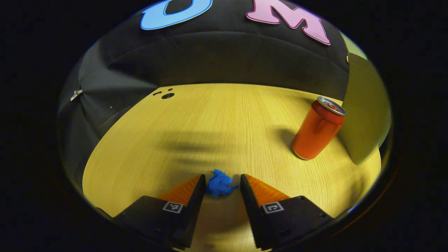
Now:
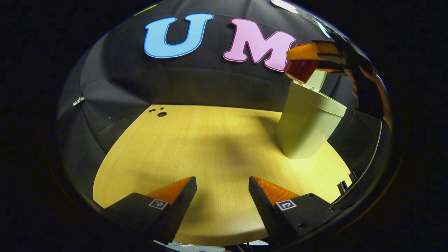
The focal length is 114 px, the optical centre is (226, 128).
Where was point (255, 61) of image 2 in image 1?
[291, 26]
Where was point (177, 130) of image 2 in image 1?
[182, 116]
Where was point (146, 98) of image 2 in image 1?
[152, 80]
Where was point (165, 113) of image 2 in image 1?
[172, 94]
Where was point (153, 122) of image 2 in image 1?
[153, 107]
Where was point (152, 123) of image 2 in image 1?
[151, 109]
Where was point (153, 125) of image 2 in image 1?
[151, 111]
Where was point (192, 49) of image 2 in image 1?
[202, 12]
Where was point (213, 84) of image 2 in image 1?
[239, 50]
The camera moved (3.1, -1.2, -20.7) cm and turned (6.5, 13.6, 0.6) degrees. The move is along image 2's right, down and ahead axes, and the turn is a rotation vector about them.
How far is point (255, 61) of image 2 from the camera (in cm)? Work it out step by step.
In image 1: (291, 26)
Lens distortion: too large to triangulate
Depth ≈ 45.4 cm
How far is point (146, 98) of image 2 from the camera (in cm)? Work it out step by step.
In image 1: (152, 80)
Lens distortion: too large to triangulate
Depth ≈ 55.2 cm
